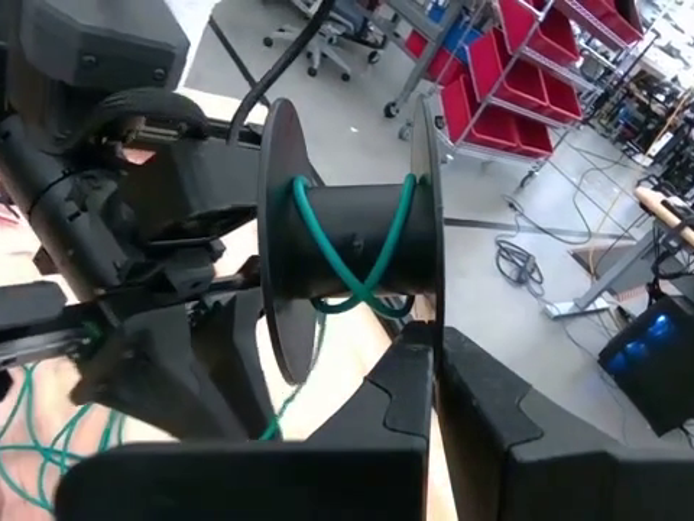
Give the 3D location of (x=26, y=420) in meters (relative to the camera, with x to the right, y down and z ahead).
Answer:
(-0.206, 0.104, 0.320)

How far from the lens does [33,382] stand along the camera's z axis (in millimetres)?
339

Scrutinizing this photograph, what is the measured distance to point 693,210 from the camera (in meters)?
2.004

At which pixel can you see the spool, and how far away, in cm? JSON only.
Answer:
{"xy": [346, 238], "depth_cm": 11.6}

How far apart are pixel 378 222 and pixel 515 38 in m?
3.005

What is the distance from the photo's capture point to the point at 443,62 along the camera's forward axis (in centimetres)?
321.8

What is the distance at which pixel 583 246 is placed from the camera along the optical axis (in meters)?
3.317

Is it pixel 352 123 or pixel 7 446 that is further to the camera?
pixel 352 123

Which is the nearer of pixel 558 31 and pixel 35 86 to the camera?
pixel 35 86

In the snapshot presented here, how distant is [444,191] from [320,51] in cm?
149.0

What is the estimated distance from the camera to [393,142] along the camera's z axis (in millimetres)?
3183

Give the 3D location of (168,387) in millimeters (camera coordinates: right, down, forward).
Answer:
(-75, 54, 205)

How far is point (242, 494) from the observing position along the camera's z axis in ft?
0.118

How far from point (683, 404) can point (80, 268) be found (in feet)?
8.190

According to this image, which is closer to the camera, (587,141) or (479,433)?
(479,433)

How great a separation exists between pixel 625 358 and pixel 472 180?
1.644 metres

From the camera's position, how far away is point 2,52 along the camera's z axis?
23.5 cm

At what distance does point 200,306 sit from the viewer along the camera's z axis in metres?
0.247
